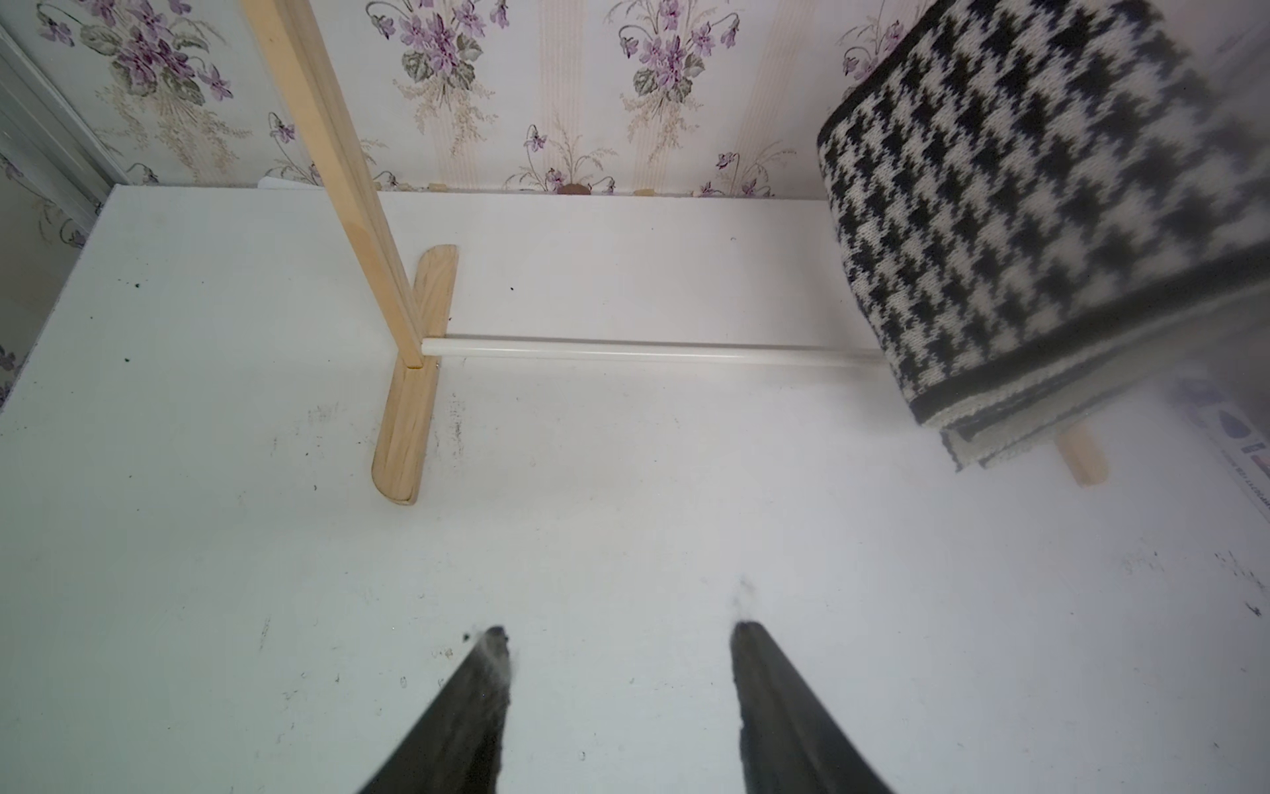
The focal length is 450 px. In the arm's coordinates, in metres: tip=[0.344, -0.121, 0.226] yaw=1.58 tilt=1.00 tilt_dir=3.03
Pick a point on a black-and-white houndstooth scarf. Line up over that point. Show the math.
Black-and-white houndstooth scarf: at (1047, 183)
Going straight down, the gripper lands at: (566, 659)
Error right in the picture: about 0.210 m
Error up in the picture: about 0.188 m
Picture right, in the arm's axes = (cos(yaw), sin(yaw)) = (cos(1.58), sin(1.58)) = (-0.009, 1.000)
Picture up, in the arm's axes = (-sin(yaw), cos(yaw)) = (-1.000, -0.009)
Move = error right * picture right + error up * picture up = 0.210 * (-0.009, 1.000) + 0.188 * (-1.000, -0.009) = (-0.190, 0.208) m
Target = tip + move = (0.344, -0.121) + (-0.190, 0.208) = (0.154, 0.087) m
Length of the move = sqrt((-0.190)^2 + 0.208^2) = 0.282 m
Lined up already (within 0.02 m)? 0.282 >= 0.02, so no
